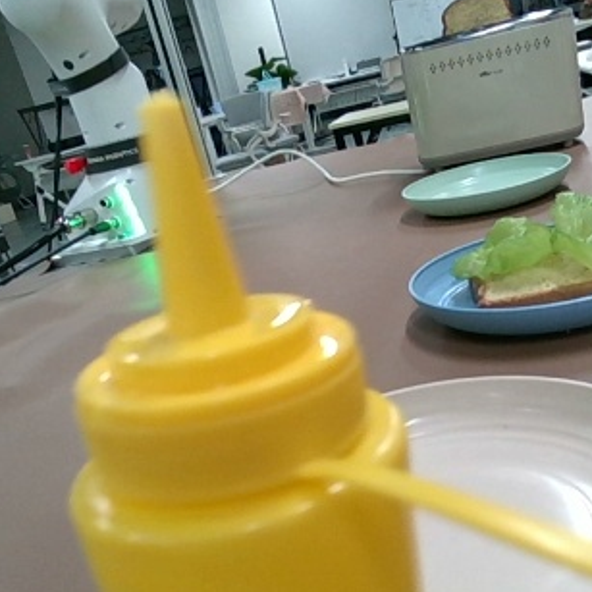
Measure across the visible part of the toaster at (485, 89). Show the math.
Actual size: about 24.2 cm
Endpoints: (410, 104), (578, 72)
Size in the image = sqrt((578 - 410)^2 + (104 - 72)^2) = 171 px
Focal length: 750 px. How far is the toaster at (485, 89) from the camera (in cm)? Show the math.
Depth = focal length * actual size / size in the image = 750 * 24.2 / 171 = 106.1 cm
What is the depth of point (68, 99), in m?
1.066
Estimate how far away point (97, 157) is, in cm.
109.6
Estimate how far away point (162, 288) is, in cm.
9.0
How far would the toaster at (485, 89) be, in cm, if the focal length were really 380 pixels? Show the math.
Depth = focal length * actual size / size in the image = 380 * 24.2 / 171 = 53.8 cm
